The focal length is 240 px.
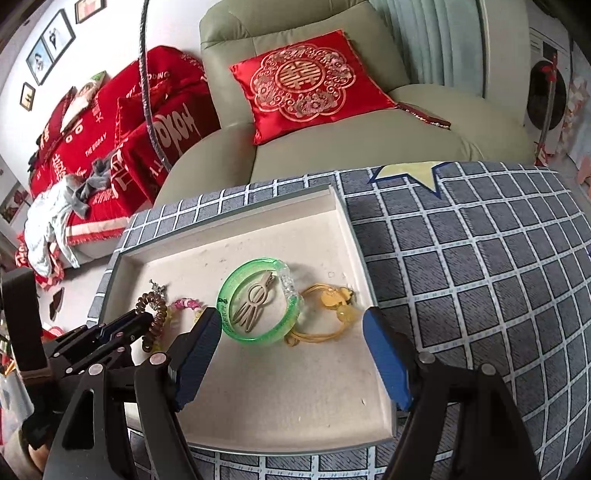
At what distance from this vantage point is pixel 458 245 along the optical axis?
17.9cm

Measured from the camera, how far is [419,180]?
23.9 centimetres

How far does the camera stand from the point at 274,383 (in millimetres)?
151

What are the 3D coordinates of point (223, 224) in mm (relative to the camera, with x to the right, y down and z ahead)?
(-76, -16, 241)

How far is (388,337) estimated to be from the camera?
0.084 m

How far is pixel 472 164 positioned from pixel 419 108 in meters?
0.371

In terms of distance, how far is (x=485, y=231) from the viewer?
0.177 meters

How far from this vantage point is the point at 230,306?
0.637ft

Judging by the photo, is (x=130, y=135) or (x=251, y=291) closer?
(x=251, y=291)

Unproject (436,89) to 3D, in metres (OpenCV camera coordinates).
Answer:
(0.439, -0.475, 0.527)

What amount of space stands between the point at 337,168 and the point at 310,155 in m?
0.090

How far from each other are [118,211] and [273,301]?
0.936m

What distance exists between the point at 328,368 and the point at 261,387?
0.053 m

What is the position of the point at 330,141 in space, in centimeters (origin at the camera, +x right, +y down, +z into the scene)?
(8.0, -22.5, 50.3)

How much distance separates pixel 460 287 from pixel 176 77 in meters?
1.418

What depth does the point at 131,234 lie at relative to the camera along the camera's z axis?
0.337m

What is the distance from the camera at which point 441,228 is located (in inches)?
7.69

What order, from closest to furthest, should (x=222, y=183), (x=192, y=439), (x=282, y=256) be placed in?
(x=192, y=439) < (x=282, y=256) < (x=222, y=183)

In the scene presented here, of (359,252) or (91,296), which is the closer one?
(359,252)

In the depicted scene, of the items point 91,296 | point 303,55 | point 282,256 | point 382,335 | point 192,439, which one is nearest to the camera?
point 382,335

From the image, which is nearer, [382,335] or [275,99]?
[382,335]

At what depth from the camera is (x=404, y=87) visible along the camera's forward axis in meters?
0.652

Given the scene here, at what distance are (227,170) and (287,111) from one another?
0.798 ft
